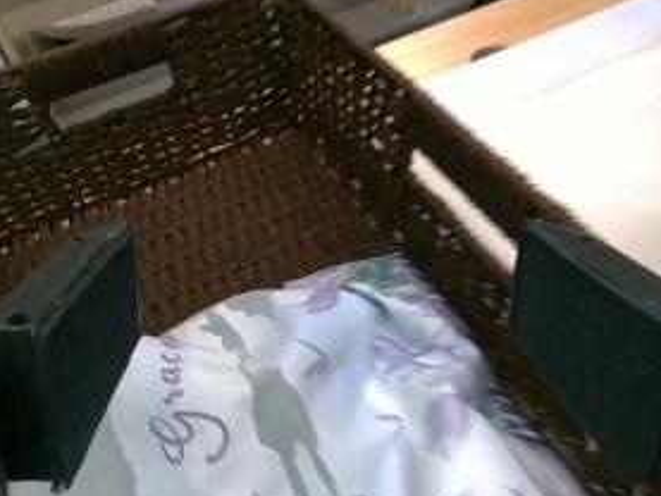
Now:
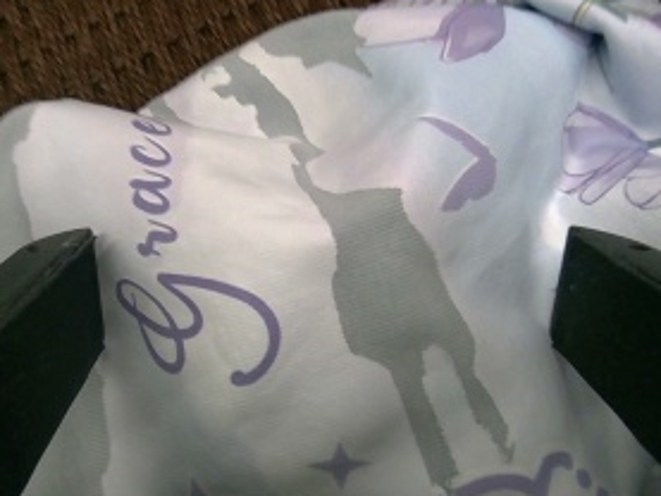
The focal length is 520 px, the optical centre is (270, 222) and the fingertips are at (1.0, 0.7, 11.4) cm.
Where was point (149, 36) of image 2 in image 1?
[156, 293]
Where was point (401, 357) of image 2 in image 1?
[284, 447]
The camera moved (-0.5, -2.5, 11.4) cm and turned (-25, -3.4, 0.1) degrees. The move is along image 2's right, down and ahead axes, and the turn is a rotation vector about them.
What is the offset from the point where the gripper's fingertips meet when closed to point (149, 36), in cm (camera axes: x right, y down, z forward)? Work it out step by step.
In image 1: (156, 293)
Lens distortion: small
With the camera's turn undone = (156, 293) rotated by (25, 3.4, -0.1) degrees = (185, 61)
Disparity in x = 185 - 149 = 36 px
Pixels from centre = 185 - 270 = -85 px
Depth = (focal length × move right - pixels from centre × move ahead) / disparity = (520 × (-0.5) - (-85) × 11.4) / 36 = (-260 - (-969)) / 36 = 709 / 36 = 19.7 cm
Right of the camera = (x - centre x) × depth / focal length = (149 - 270) × 19.7 / 520 = -4.6 cm
Down from the camera = (y - centre y) × depth / focal length = (36 - 222) × 19.7 / 520 = -7.0 cm
From the fingertips = (right, down, depth) - fingertips = (-4.6, -7.0, 19.7) - (1.0, 0.7, 11.4) = (-5.6, -7.7, 8.3) cm
Between the fingers? no
